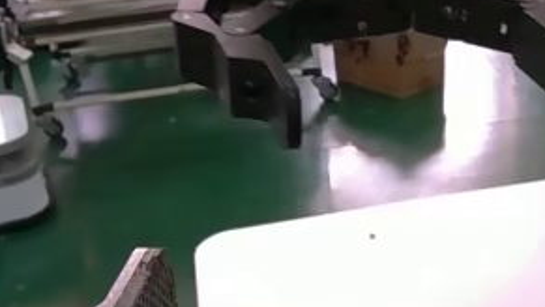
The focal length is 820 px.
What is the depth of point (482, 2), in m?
0.336
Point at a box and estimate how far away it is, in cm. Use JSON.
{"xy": [392, 64], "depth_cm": 270.9}
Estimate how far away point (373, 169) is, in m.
2.403
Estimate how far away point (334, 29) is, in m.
0.336
